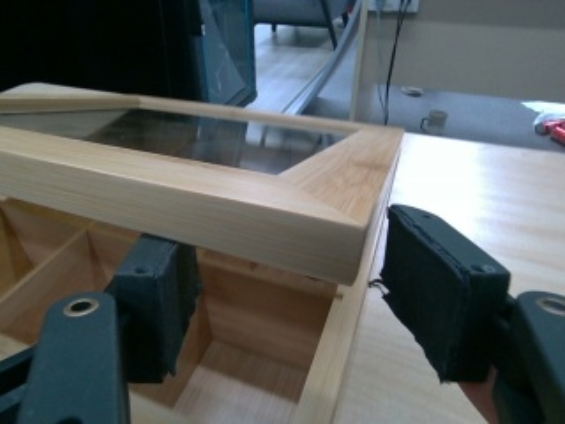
Q1. The spot at (253, 62): less than 500 centimetres from camera?
A1. yes

Q2. Range to the spot at (504, 363) in centimeters? Roughly is fine. Don't use digits.
A2. seven centimetres

Q3. Compute the depth of the spot at (541, 110) in camera coordinates. Use centimeters. Roughly is fine. Don't use digits.
A3. two hundred nine centimetres

Q4. Say which is nearer to the lens: the spot at (302, 82) or the spot at (564, 189).
A4. the spot at (564, 189)

Q5. Say which is nearer to the lens: the spot at (521, 32) or the spot at (551, 281).
A5. the spot at (551, 281)

Q6. I want to know how far the spot at (302, 82) is from the spot at (551, 281). Use centimeters. Roughly is fine. Don't use digits.
A6. two hundred forty-three centimetres

